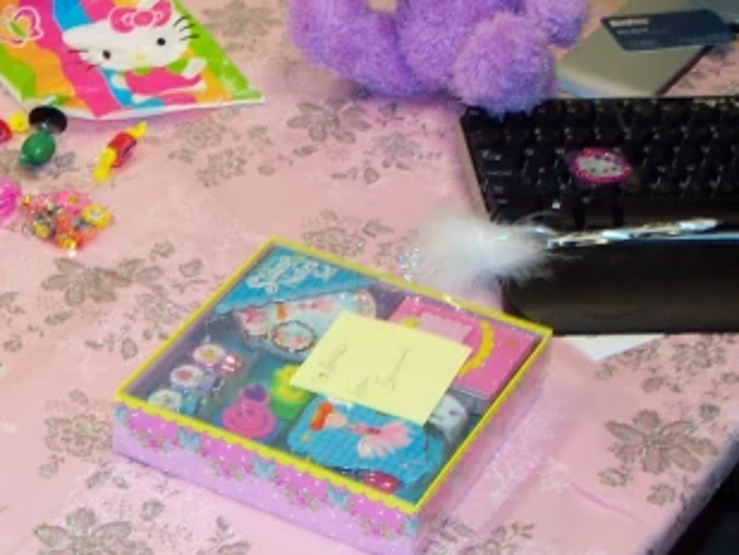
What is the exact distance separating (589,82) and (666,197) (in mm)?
190

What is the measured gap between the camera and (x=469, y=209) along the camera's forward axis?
3.91ft

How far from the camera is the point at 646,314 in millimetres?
1099

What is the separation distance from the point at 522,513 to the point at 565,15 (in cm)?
39

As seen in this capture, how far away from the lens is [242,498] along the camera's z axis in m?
0.95

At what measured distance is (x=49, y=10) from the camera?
1339 mm

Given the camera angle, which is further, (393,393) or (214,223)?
(214,223)

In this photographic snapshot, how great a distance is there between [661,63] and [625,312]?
0.32 m

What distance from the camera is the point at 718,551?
2.06m

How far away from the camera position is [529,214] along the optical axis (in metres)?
1.15

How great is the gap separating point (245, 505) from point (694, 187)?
0.40m

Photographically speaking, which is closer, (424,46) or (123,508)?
(123,508)

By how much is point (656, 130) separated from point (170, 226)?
13.0 inches

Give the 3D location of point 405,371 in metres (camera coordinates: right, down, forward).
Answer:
(0.02, 0.05, 0.99)

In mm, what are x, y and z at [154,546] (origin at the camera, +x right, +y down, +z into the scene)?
(-110, 138, 918)

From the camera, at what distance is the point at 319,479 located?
915mm

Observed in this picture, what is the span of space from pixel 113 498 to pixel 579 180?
0.40 m

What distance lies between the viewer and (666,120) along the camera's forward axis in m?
1.23

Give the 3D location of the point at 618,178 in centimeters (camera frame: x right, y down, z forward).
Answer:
(16, -6, 118)

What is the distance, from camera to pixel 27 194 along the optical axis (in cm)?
116
